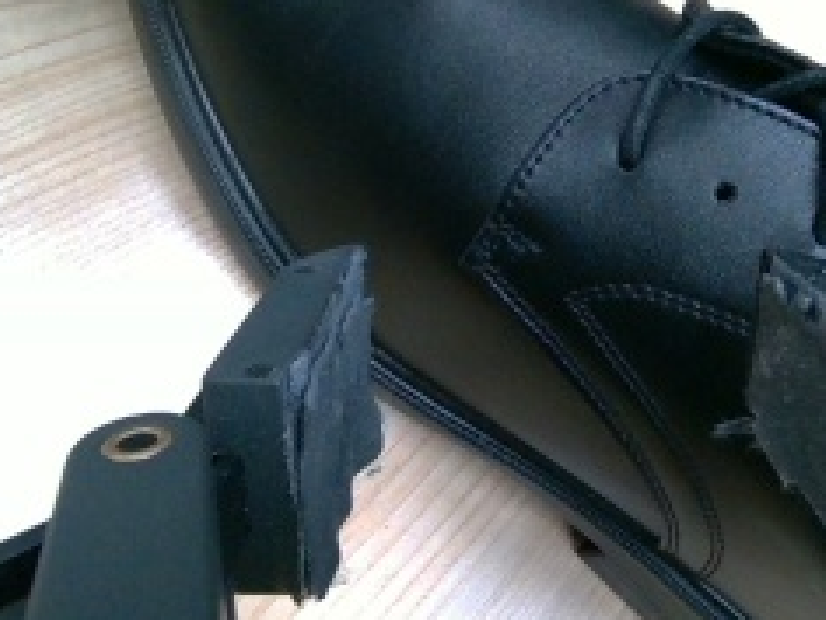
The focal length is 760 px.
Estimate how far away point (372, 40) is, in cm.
14.8
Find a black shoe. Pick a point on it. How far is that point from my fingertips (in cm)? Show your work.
Where the fingertips would meet: pixel (554, 307), depth ≈ 11.2 cm
Black shoe: pixel (446, 103), depth ≈ 14.2 cm
Forward = object depth − fingertip depth = 14.2 − 11.2 = 3.0 cm
Right of the fingertips ≈ -1.7 cm
Down from the fingertips ≈ -3.8 cm
Distance = √(forward² + right² + down²) = √(3.0² + (-1.7)² + (-3.8)²) = 5.1 cm
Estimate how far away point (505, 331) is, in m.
0.143
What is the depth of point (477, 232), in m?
0.140
